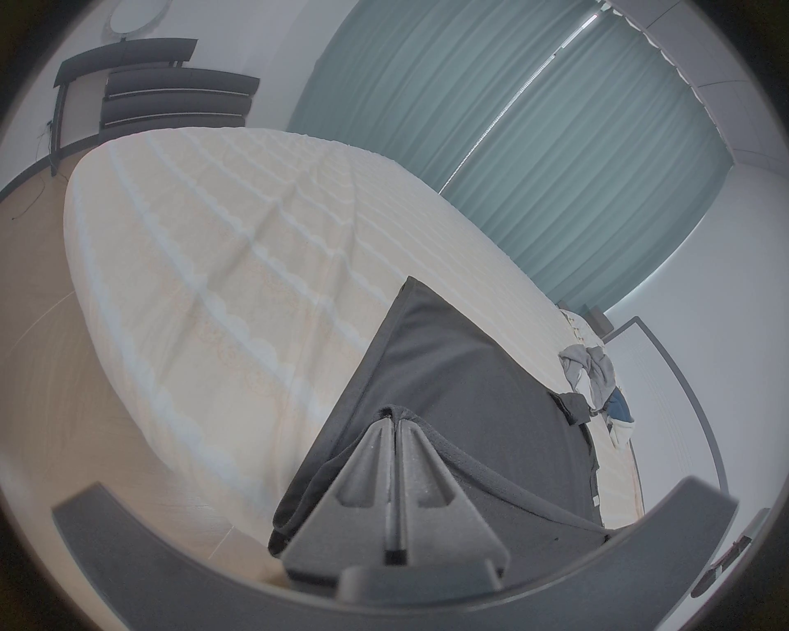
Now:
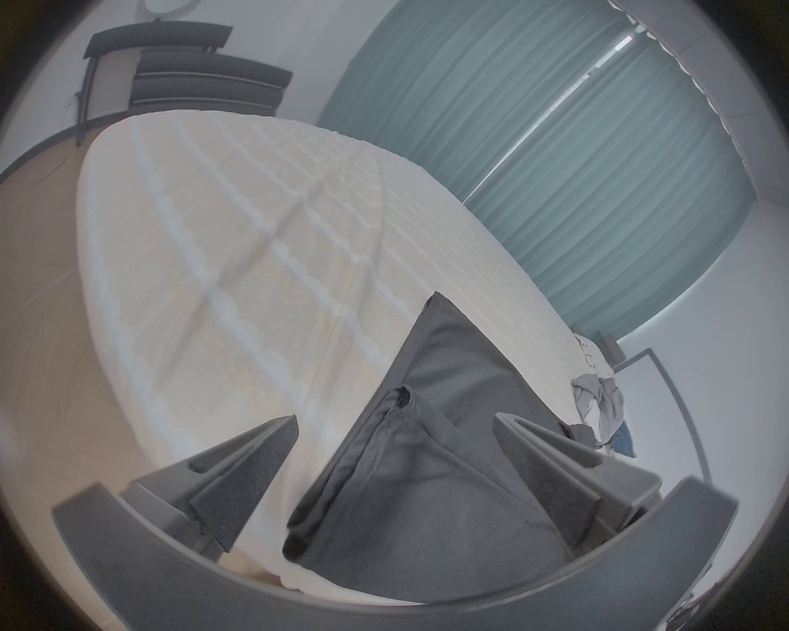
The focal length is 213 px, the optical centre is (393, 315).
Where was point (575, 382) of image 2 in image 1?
[562, 354]
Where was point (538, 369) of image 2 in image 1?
[522, 343]
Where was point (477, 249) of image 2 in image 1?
[453, 235]
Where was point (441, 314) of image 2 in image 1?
[415, 296]
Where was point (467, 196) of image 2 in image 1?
[443, 185]
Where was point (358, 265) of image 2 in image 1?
[333, 259]
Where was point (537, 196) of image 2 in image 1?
[511, 179]
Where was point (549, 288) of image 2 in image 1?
[531, 267]
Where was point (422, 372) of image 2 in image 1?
[400, 349]
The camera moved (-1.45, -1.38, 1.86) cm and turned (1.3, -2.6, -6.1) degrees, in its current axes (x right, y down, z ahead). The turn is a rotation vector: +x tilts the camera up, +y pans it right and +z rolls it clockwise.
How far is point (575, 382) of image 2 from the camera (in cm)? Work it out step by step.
Match in image 1: (562, 354)
Lens distortion: too large to triangulate
Depth ≈ 52.8 cm
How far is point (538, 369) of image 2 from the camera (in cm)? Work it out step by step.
Match in image 1: (522, 343)
Lens distortion: too large to triangulate
Depth ≈ 40.7 cm
